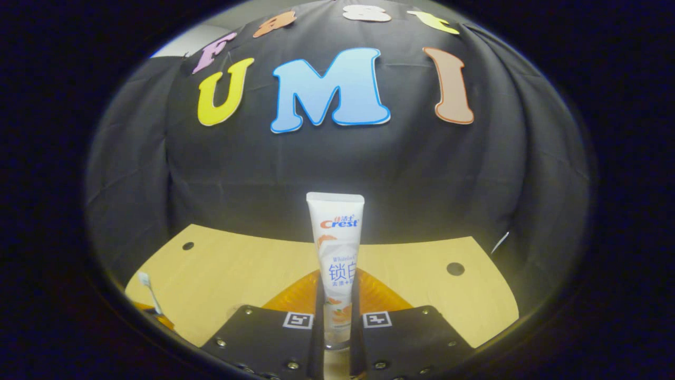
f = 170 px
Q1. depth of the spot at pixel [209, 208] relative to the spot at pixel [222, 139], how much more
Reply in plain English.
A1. Seen from the camera, the spot at pixel [209, 208] lies further off than the spot at pixel [222, 139] by about 4.1 inches.

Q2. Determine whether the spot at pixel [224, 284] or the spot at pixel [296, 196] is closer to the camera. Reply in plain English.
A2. Looking at the spot at pixel [224, 284] and the spot at pixel [296, 196], the camera sits closer to the spot at pixel [224, 284].

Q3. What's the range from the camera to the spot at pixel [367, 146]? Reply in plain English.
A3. The photo places the spot at pixel [367, 146] at a depth of 16.6 inches.

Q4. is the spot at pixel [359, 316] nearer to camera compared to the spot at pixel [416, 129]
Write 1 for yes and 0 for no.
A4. 1

